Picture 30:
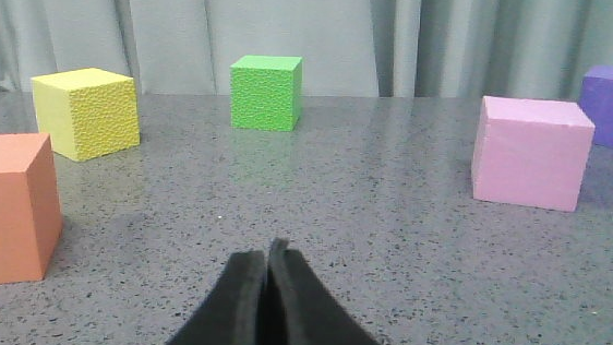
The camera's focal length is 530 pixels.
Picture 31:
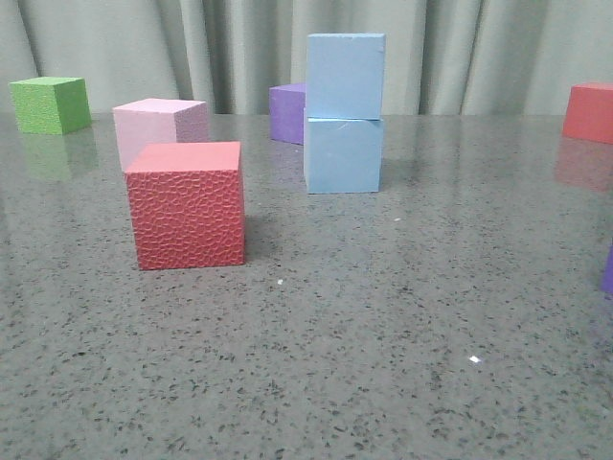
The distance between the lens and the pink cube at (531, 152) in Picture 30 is 351 mm.
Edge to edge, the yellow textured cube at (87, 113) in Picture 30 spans 85 mm.
